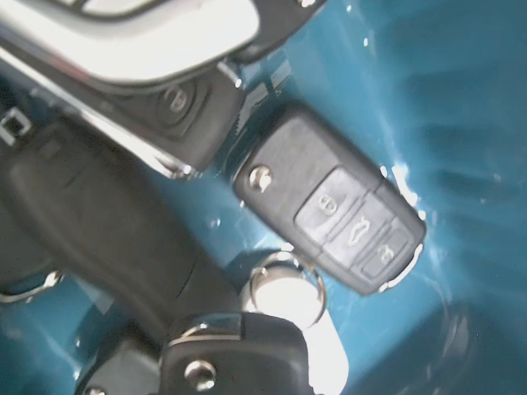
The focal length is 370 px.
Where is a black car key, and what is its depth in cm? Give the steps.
Pixel: (307, 181)
Endpoints: (296, 249), (370, 163)
Span in the image = √((370 − 296)² + (249 − 163)²) = 113 px
True span ≈ 3.4 cm
Distance = focal length × true span / span in the image = 370 × 3.4 / 113 = 11.1 cm
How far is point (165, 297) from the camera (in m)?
0.106
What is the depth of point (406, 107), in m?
0.117
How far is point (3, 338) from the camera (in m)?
0.116
